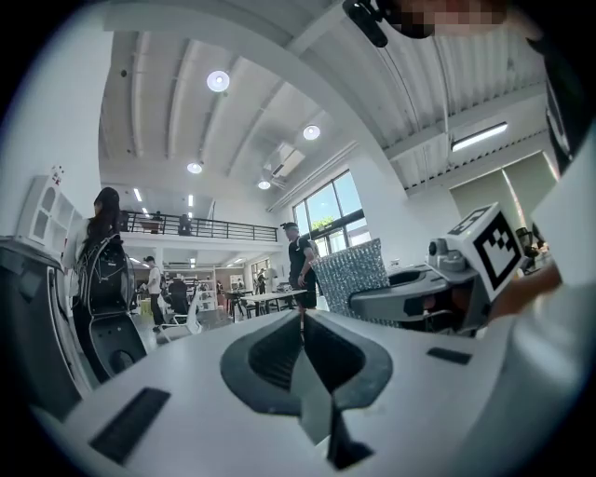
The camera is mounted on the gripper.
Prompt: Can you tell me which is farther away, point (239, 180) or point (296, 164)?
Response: Point (239, 180).

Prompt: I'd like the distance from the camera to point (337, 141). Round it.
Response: About 3.7 metres.

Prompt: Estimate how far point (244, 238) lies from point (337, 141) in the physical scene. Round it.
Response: About 5.2 metres.

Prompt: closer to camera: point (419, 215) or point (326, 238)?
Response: Point (419, 215).

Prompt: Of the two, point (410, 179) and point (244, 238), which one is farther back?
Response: Point (244, 238).

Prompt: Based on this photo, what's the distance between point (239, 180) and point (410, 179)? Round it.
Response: About 6.2 metres.

